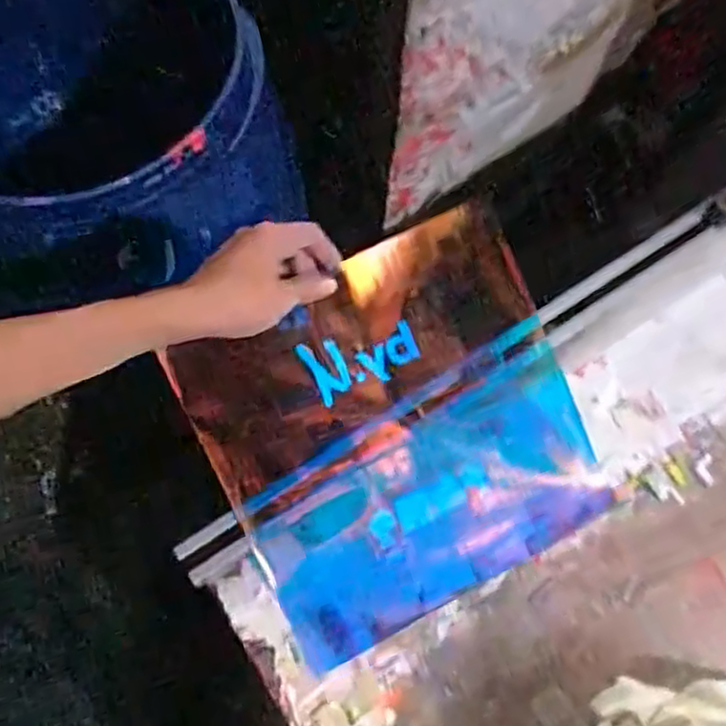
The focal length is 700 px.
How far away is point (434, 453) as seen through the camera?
0.613 metres

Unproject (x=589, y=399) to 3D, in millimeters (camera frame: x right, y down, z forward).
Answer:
(211, 34, 651)

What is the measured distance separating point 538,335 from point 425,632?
0.913ft

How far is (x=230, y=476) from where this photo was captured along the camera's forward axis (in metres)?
0.581

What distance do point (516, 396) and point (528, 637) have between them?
0.204 metres

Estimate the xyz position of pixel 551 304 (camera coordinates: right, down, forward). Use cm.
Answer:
(17.3, -5.4, 64.3)

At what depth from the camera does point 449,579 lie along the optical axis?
0.597m

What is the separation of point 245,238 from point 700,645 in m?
0.489

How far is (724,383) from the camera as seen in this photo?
65.9 centimetres

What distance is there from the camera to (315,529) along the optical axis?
0.595m

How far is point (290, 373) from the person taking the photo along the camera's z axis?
57.5cm

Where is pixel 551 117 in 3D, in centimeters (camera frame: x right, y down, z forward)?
(28.5, -37.2, 105.8)

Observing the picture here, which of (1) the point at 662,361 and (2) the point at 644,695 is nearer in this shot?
(2) the point at 644,695

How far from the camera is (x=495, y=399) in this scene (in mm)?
627

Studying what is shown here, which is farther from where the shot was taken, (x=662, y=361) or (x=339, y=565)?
(x=662, y=361)

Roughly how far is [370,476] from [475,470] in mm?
94

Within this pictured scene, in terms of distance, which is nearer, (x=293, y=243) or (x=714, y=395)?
(x=293, y=243)

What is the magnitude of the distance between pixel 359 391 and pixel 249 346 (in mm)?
103

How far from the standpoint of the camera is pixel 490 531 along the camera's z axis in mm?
608

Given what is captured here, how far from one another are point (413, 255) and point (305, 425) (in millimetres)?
169

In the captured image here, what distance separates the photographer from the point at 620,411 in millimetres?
649
